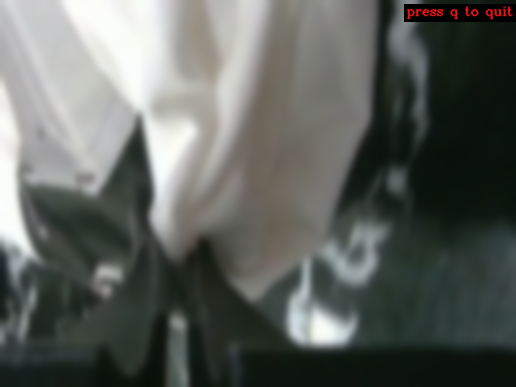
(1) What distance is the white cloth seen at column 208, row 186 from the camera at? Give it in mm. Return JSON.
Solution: {"estimate_mm": 118}
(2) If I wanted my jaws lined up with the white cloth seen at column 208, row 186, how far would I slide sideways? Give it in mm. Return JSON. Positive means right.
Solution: {"right_mm": 7}
